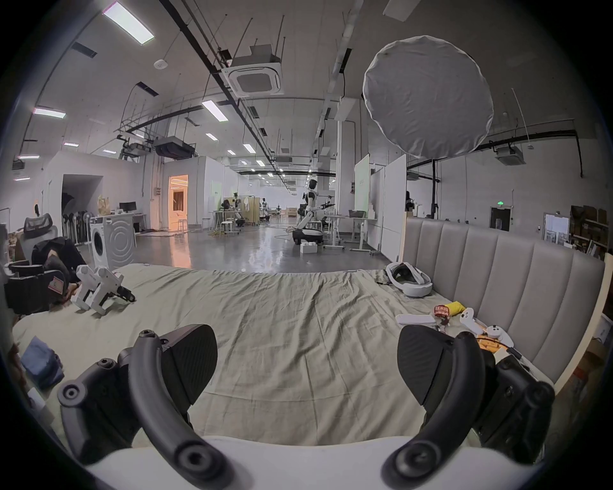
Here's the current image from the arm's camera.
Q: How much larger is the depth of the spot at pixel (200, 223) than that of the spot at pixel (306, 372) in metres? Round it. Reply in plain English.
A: Subtracting the depth of the spot at pixel (306, 372) from that of the spot at pixel (200, 223) gives 5.8 m.
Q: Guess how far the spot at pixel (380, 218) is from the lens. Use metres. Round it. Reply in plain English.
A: Along the camera's viewing axis, the spot at pixel (380, 218) is 3.5 m out.
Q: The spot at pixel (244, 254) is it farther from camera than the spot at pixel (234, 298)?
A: Yes.
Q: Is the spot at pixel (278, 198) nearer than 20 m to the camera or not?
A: Yes.
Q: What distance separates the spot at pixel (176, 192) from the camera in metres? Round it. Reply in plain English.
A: The spot at pixel (176, 192) lies at roughly 6.1 m from the camera.
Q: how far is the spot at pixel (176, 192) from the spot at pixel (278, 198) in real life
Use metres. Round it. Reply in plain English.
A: As the crow flies, the spot at pixel (278, 198) to the spot at pixel (176, 192) is 4.4 m.
